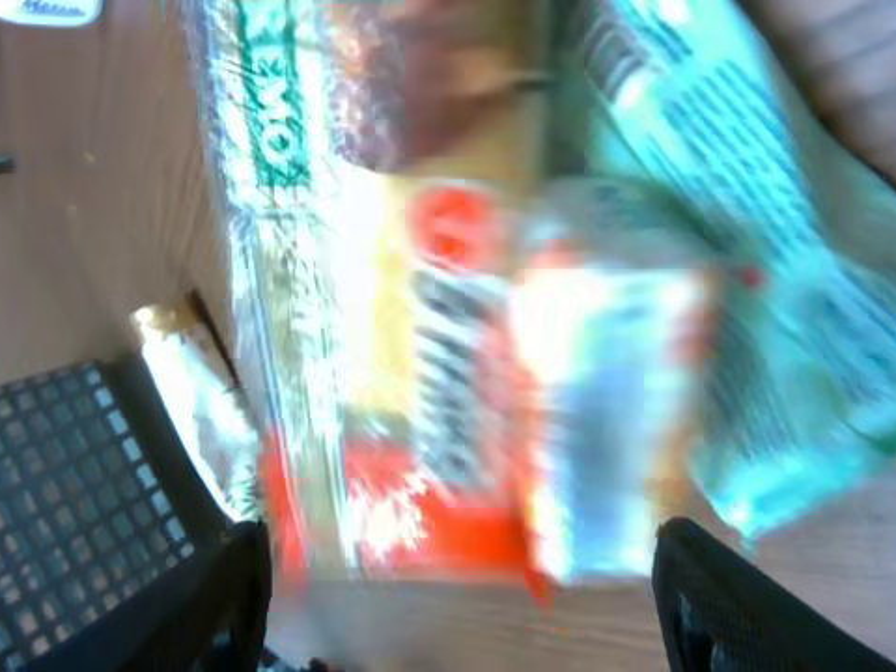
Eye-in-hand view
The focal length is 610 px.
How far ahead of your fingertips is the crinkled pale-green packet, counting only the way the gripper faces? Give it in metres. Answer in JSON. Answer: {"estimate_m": 0.021}
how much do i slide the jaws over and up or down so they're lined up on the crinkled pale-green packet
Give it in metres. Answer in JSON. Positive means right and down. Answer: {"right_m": 0.073, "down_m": -0.026}
